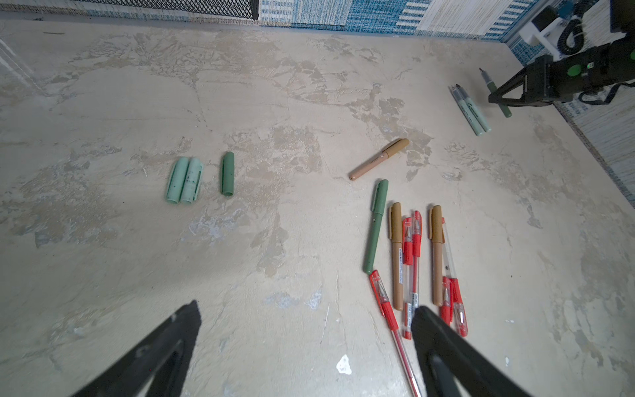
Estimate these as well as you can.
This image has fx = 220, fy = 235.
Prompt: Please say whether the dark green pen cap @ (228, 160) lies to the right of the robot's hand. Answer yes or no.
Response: No

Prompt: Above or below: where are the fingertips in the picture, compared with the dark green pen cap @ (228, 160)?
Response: Below

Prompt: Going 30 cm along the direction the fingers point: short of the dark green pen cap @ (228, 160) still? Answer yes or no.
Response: No

